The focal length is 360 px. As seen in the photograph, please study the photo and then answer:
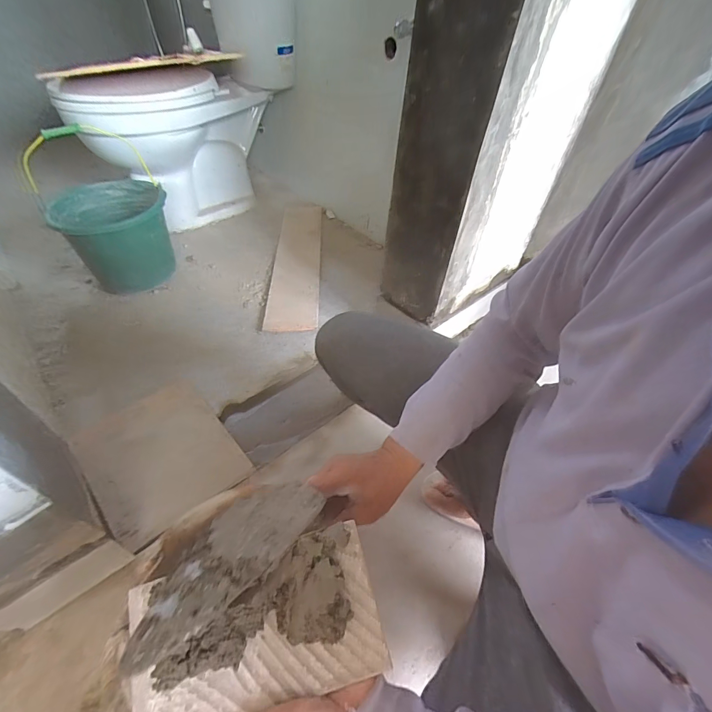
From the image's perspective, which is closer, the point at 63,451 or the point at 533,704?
the point at 533,704

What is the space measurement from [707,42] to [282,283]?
95.2 cm

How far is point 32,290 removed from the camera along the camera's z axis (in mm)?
959

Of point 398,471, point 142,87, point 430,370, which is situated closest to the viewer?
point 398,471

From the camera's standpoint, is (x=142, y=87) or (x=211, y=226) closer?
(x=142, y=87)

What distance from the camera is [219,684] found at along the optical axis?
0.233m

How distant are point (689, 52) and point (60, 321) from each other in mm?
1377

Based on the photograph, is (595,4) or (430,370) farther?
(595,4)

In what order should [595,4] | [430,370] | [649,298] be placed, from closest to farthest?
[649,298]
[430,370]
[595,4]

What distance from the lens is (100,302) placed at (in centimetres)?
96.3

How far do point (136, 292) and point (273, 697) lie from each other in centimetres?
103.6

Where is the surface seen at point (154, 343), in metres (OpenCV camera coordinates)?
(-0.506, -0.033, 0.901)

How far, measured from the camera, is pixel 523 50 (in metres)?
0.503

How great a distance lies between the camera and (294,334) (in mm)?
949

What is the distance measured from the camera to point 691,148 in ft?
0.626

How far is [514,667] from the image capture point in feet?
1.015

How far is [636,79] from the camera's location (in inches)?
26.01

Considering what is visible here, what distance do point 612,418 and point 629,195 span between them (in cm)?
13.6

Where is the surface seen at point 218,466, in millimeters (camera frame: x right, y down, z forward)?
(-275, 220, 723)

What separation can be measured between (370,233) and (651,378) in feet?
4.042

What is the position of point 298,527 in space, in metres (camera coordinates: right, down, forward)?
(-0.045, 0.132, 0.279)

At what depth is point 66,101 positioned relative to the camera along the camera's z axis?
83.7 centimetres

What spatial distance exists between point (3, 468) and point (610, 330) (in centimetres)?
51.9
